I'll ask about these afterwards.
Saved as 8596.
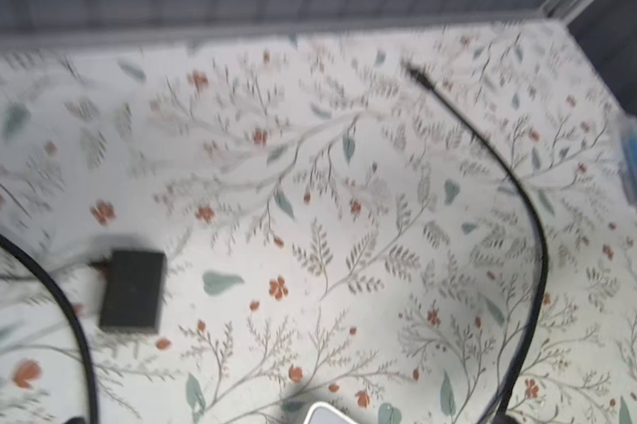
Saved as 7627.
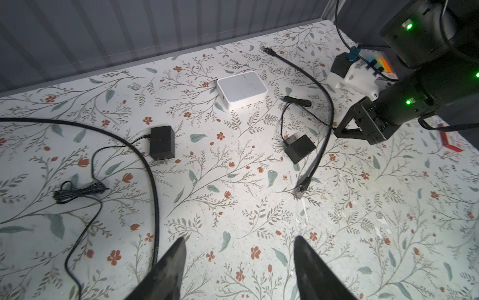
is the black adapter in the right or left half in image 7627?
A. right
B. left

B

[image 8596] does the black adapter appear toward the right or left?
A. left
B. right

A

